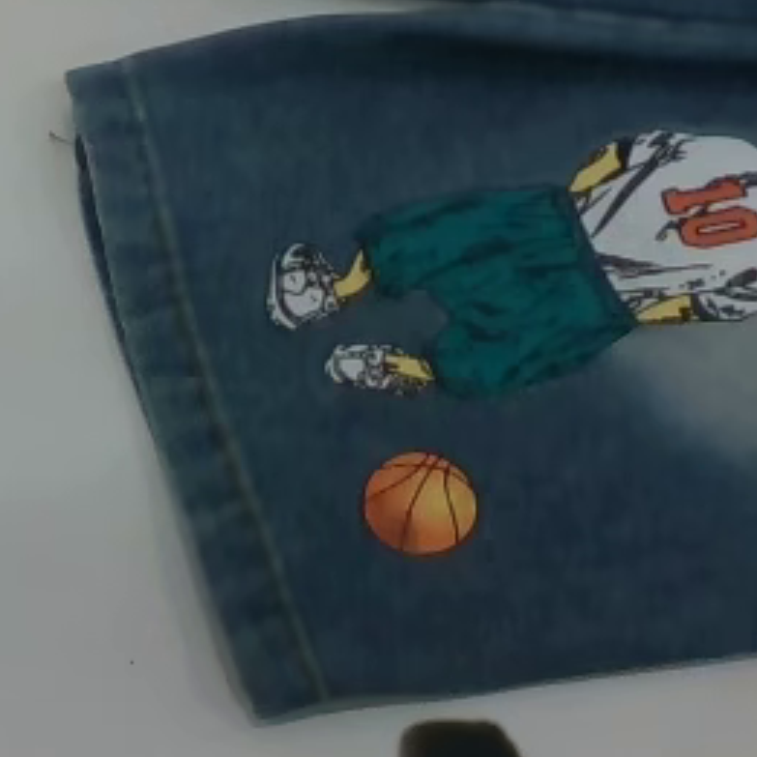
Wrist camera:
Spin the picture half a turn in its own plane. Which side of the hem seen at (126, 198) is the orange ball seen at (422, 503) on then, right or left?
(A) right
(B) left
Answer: (B) left
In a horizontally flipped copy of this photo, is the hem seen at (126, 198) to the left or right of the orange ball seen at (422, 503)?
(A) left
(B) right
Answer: (B) right
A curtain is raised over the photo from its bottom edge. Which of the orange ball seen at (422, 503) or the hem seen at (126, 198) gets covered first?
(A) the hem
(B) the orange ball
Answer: (B) the orange ball
